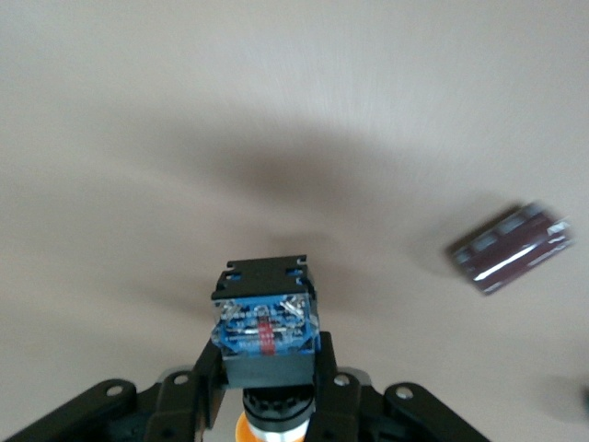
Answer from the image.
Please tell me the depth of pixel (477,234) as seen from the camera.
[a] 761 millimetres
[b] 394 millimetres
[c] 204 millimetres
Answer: c
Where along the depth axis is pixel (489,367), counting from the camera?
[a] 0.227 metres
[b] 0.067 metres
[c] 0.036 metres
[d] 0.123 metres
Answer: a
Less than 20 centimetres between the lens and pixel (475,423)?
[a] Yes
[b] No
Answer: b
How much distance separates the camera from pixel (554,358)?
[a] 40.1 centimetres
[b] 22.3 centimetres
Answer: b
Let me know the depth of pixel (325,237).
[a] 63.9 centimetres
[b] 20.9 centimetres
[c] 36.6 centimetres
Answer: b
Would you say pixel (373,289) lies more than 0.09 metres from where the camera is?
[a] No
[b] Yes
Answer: b
